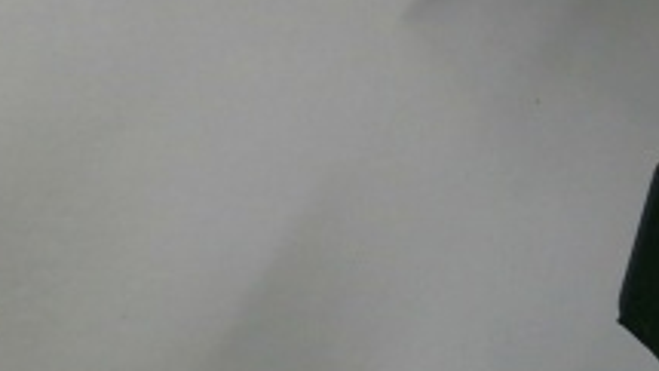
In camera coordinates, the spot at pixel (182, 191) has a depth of 7.4 in.
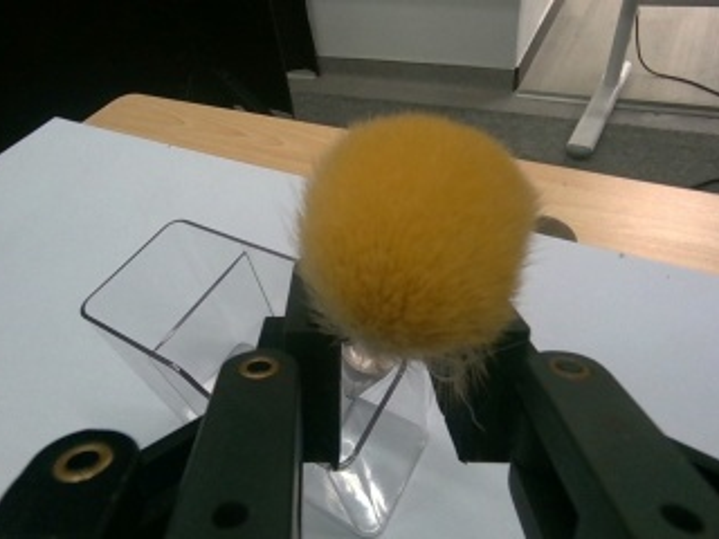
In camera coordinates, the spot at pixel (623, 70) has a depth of 65.5 in.
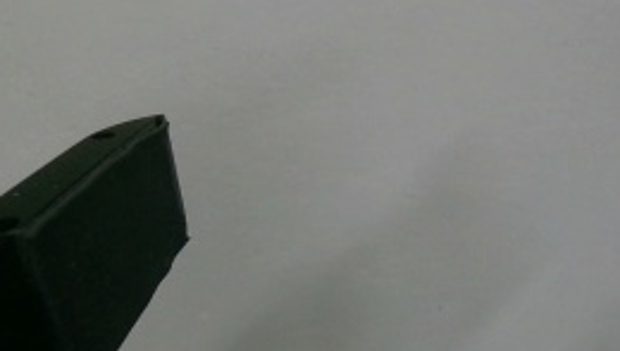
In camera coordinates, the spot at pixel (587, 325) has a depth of 5.6 in.
